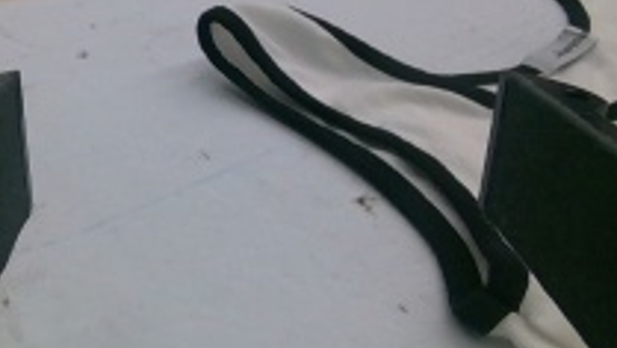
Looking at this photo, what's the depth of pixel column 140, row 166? Roughly 218 mm from the viewpoint.
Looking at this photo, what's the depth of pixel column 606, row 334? Roughly 89 mm from the viewpoint.
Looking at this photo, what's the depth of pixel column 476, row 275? Roughly 190 mm from the viewpoint.
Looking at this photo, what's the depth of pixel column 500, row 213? Roughly 114 mm from the viewpoint.
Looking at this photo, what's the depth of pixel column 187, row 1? Roughly 348 mm from the viewpoint.
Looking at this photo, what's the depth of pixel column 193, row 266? Roughly 182 mm from the viewpoint.
